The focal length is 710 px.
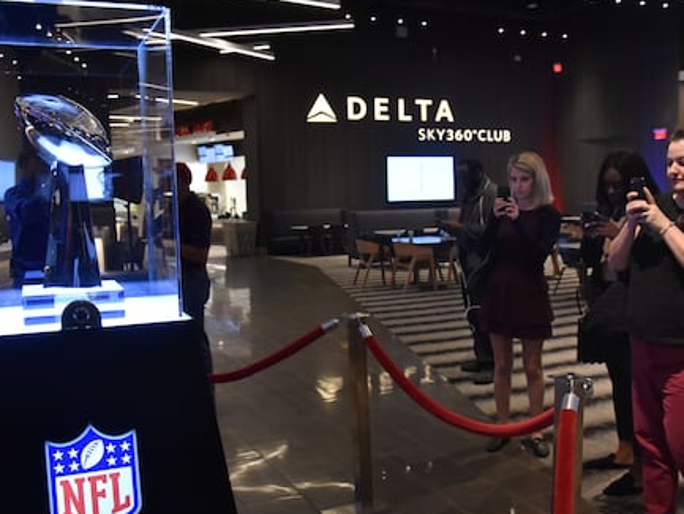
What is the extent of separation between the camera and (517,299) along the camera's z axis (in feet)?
11.3

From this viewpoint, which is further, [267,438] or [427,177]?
[427,177]

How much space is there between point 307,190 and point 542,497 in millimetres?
13592

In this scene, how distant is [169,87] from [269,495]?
1922 mm

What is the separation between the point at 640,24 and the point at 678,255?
49.9 ft

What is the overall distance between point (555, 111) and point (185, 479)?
58.7 feet

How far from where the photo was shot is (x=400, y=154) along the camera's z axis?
16.9 meters

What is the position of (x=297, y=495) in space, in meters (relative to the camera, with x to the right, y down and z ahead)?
(-0.20, 1.07, 3.15)

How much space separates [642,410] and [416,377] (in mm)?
2769

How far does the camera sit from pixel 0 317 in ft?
6.23

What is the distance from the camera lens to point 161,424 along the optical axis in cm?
186

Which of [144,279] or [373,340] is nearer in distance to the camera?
[144,279]

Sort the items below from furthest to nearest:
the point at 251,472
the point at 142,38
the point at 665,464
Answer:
the point at 251,472
the point at 665,464
the point at 142,38

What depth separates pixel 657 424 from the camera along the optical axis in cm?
251

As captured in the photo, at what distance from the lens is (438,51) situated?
1714 centimetres

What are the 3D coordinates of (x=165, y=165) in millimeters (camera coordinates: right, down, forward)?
(-523, -270, 2100)

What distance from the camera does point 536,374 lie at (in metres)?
3.50

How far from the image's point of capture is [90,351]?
179cm

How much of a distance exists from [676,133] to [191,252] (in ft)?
8.14

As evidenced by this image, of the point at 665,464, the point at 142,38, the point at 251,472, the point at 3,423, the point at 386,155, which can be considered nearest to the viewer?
the point at 3,423

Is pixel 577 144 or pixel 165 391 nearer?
pixel 165 391

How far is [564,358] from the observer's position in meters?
5.69

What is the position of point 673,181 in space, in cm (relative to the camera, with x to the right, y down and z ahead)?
(115, -26, 249)
